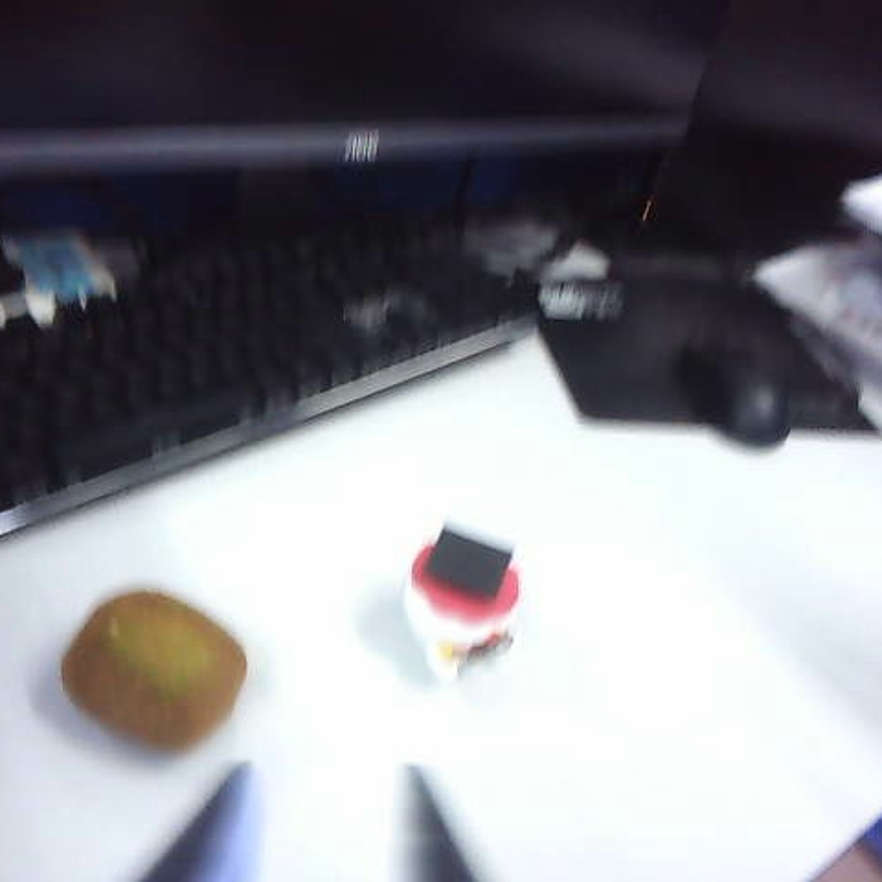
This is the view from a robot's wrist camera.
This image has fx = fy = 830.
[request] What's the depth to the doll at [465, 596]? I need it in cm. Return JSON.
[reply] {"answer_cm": 37}
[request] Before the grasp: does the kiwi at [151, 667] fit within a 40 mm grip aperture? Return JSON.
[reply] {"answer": false}
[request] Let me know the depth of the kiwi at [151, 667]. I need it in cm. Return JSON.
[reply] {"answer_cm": 32}
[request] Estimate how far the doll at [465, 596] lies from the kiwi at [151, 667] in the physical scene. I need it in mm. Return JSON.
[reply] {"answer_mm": 134}
